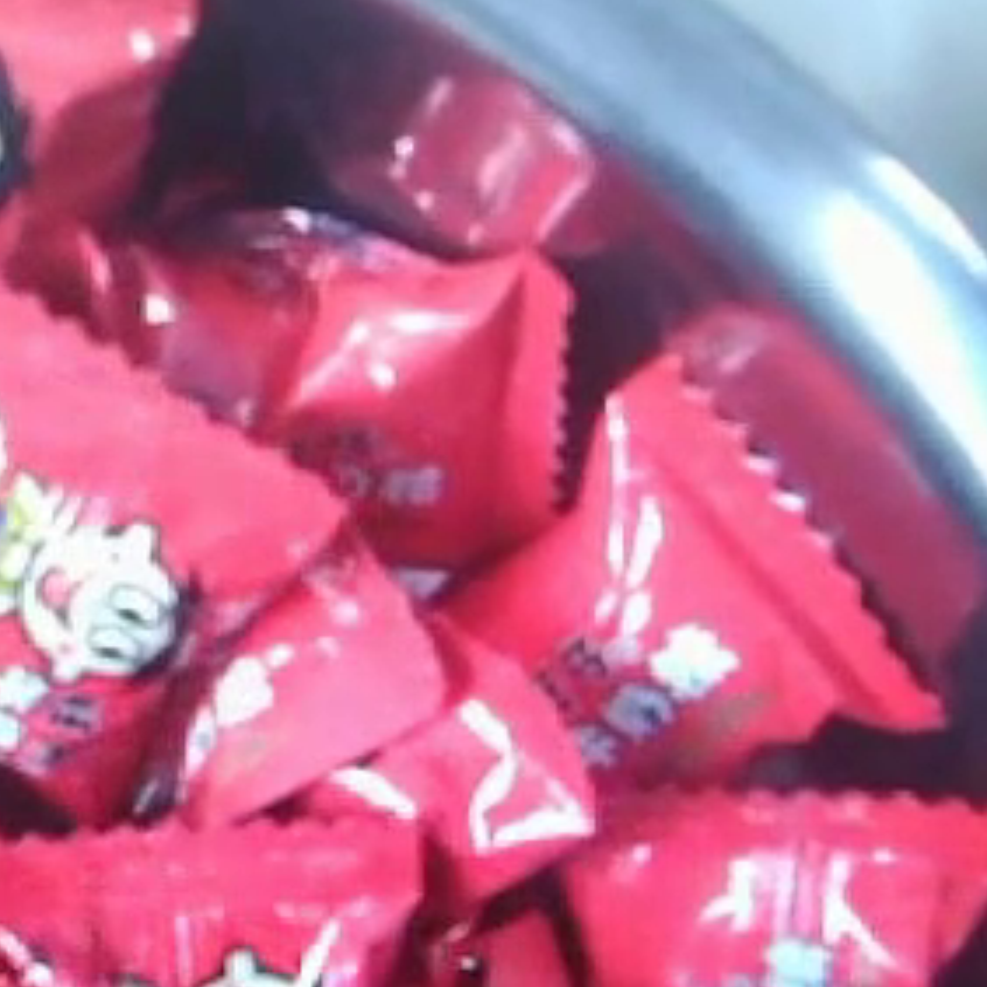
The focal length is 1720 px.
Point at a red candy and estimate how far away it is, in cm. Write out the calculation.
Position in the image: (754, 925)
Endpoints: (576, 918), (956, 946)
Span in pixels = sqrt((956 - 576)^2 + (946 - 918)^2) = 381 px
True span: about 2.5 cm
Distance from the camera = focal length * true span / span in pixels = 1720 * 2.5 / 381 = 11.3 cm
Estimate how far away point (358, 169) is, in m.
0.117
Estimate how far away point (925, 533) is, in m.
0.098
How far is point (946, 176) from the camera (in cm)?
12.3
